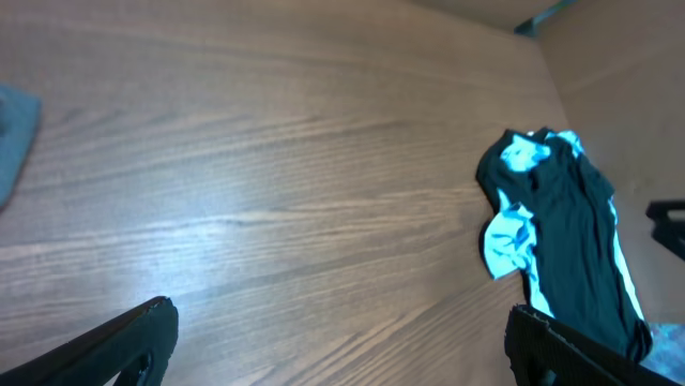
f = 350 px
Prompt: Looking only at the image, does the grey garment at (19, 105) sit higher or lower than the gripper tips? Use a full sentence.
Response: In the image, the grey garment at (19, 105) appears higher than the gripper tips.

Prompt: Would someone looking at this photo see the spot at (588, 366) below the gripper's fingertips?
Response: Yes.

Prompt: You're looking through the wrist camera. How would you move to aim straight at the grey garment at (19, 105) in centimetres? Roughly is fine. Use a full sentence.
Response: In its own frame, the gripper should go toward the grey garment by 26 cm left and 1 cm up.

